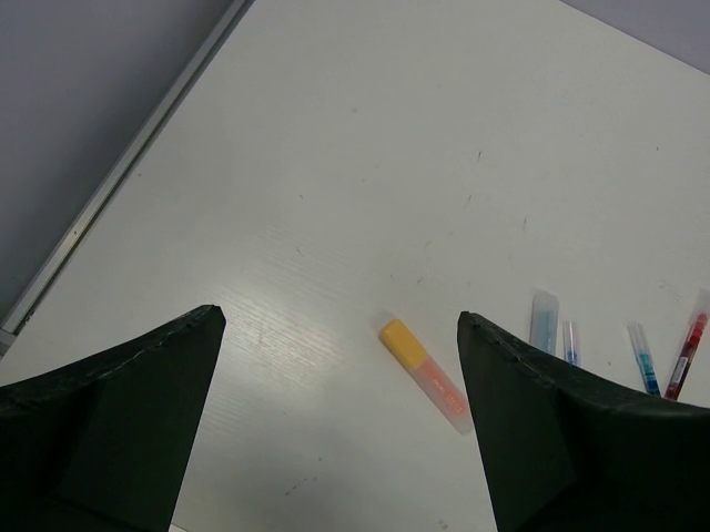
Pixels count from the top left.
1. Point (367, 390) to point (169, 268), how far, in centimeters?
20.4cm
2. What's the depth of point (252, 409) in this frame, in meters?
0.362m
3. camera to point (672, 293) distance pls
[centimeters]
45.1cm
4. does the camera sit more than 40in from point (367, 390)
no
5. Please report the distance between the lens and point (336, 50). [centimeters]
46.7cm
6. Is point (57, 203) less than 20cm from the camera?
no
